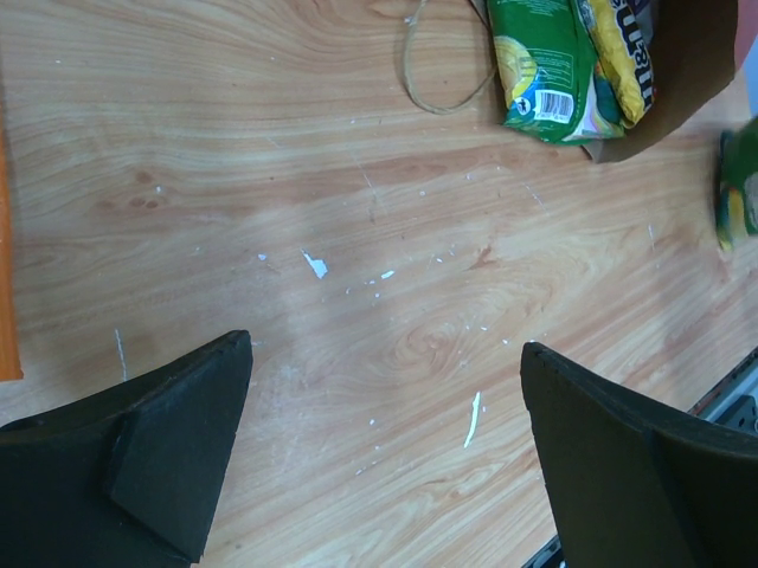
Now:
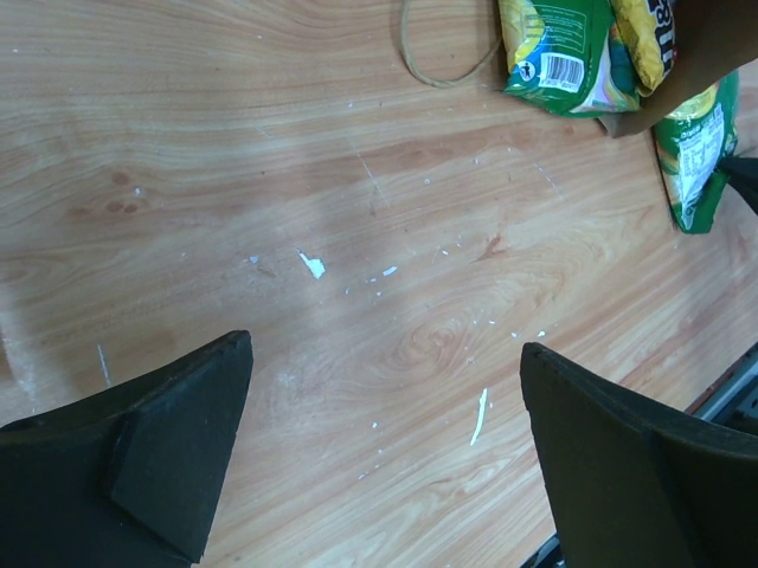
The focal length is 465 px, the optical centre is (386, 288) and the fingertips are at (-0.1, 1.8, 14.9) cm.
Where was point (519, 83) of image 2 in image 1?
[516, 117]
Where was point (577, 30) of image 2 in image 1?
[565, 69]
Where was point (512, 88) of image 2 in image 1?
[510, 121]
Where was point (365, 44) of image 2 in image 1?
[367, 68]
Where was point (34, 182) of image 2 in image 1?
[67, 177]
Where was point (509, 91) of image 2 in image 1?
[508, 124]
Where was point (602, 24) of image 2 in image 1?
[587, 63]
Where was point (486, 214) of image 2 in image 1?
[477, 226]
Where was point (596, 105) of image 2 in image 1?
[585, 134]
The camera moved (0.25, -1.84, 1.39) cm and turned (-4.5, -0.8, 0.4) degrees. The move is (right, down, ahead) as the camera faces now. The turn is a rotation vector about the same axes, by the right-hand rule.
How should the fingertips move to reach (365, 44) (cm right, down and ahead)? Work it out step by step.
Match in image 1: (367, 68)
Lens distortion: small
Without the rotation = (367, 68) rotated by (4.5, 0.8, -0.4) degrees = (371, 22)
Shift in y = 22 - 44 = -22 px
Pixels from centre = 22 - 288 = -266 px
Depth = (focal length * move down - pixels from centre * move ahead) / shift = (465 * (-1.84) - (-266) * 1.39) / (-22) = (-855.6 - (-369.74)) / (-22) = -485.86 / (-22) = 22.1 cm
Right of the camera = (x - centre x) * depth / focal length = (365 - 386) * 22.1 / 465 = -1.0 cm
Down from the camera = (y - centre y) * depth / focal length = (44 - 288) * 22.1 / 465 = -11.6 cm
From the fingertips = (right, down, depth) - fingertips = (-1.0, -11.6, 22.1) - (-0.1, 1.8, 14.9) = (-0.9, -13.4, 7.2) cm
Would the fingertips close on that exact spot? no
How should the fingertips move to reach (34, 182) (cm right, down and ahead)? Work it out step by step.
Match in image 1: (67, 177)
Lens distortion: small
Without the rotation = (67, 177) rotated by (4.5, 0.8, -0.4) degrees = (69, 141)
Shift in y = 141 - 182 = -41 px
Pixels from centre = 141 - 288 = -147 px
Depth = (focal length * move down - pixels from centre * move ahead) / shift = (465 * (-1.84) - (-147) * 1.39) / (-41) = (-855.6 - (-204.33)) / (-41) = -651.27 / (-41) = 15.9 cm
Right of the camera ≈ -12.2 cm
Down from the camera ≈ -3.7 cm
From the fingertips = (right, down, depth) - fingertips = (-12.2, -3.7, 15.9) - (-0.1, 1.8, 14.9) = (-12.1, -5.5, 1.0) cm
Would the fingertips close on that exact spot? no
